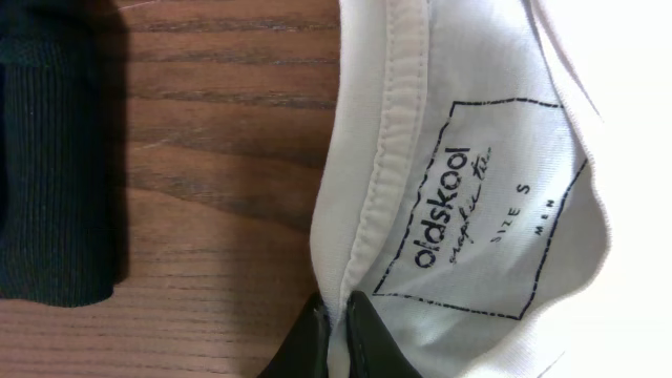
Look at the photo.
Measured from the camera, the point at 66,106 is nine centimetres away.
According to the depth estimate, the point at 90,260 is nine centimetres from the camera.
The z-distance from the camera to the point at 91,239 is nine centimetres.
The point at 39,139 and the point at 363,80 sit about eight centimetres from each other.
